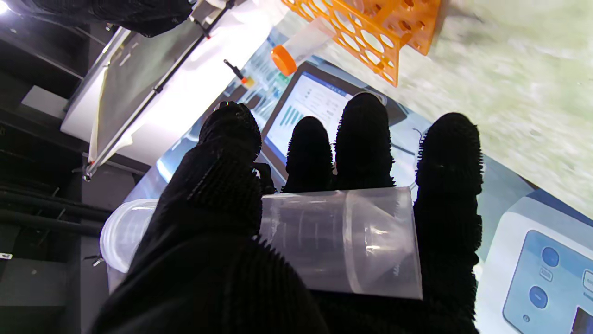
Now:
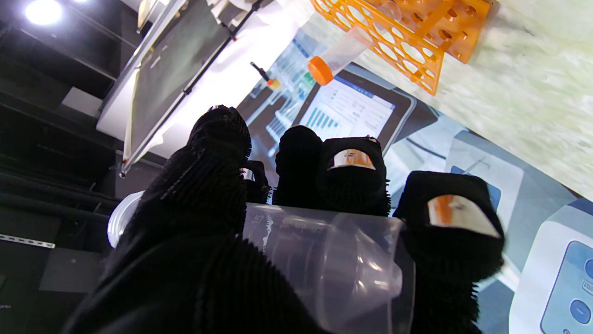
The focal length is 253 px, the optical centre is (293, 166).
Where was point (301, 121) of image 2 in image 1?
[275, 119]
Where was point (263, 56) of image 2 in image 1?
[237, 55]
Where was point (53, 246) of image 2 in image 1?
[10, 256]
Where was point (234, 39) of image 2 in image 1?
[208, 36]
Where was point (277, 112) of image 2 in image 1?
[252, 111]
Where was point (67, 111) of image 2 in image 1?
[28, 111]
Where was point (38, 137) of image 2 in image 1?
out of view
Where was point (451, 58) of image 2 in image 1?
[412, 50]
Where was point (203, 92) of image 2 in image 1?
[175, 90]
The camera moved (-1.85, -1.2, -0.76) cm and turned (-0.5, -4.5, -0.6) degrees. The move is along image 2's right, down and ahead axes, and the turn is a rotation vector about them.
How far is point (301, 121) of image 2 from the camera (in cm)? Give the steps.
In image 1: (275, 119)
Lens distortion: small
Corrected for the turn = (275, 119) rotated by (0.5, 4.5, 0.6) degrees = (295, 117)
Shift in x = 295 - 301 = -6 px, too small to triangulate
Estimated depth ≈ 91.4 cm
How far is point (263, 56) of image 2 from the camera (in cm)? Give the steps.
In image 1: (237, 55)
Lens distortion: small
Corrected for the turn = (237, 55) rotated by (0.5, 4.5, 0.6) degrees = (259, 53)
Shift in x = 259 - 263 = -4 px, too small to triangulate
Estimated depth ≈ 111.3 cm
